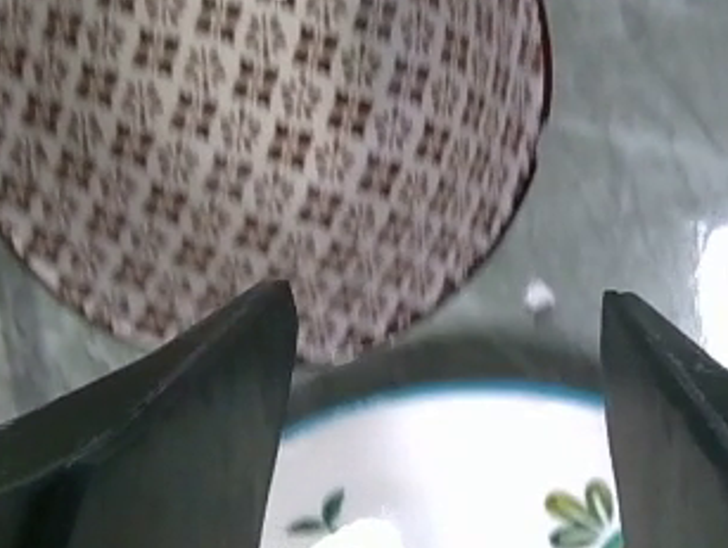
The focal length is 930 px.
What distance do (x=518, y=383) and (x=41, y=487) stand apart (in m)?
0.17

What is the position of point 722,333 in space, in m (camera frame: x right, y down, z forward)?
(0.094, 0.016, 0.237)

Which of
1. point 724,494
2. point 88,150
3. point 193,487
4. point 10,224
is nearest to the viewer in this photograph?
point 724,494

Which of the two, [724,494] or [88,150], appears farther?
[88,150]

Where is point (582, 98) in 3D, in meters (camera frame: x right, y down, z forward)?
(0.055, -0.045, 0.229)

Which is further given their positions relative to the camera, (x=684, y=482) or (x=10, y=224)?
(x=10, y=224)

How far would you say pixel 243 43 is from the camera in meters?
0.23

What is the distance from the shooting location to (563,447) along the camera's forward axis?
9.31 inches

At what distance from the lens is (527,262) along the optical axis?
0.24m

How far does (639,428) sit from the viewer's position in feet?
0.36

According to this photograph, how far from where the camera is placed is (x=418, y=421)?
9.32 inches

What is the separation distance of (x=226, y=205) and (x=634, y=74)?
0.11 m

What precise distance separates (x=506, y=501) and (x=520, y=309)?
1.98 inches

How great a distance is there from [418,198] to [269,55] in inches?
2.08

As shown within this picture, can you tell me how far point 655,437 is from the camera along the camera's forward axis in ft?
0.33

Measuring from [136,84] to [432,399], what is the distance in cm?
10.4

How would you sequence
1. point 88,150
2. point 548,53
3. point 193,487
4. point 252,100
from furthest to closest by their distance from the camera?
1. point 252,100
2. point 88,150
3. point 548,53
4. point 193,487

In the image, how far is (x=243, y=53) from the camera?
23.0cm

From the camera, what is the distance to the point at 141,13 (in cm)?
22.0

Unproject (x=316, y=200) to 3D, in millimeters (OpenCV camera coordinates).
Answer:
(-11, -18, 232)

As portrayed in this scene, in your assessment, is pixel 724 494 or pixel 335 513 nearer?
pixel 724 494

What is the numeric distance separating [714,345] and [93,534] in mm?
194

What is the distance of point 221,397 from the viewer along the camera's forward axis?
0.374 feet
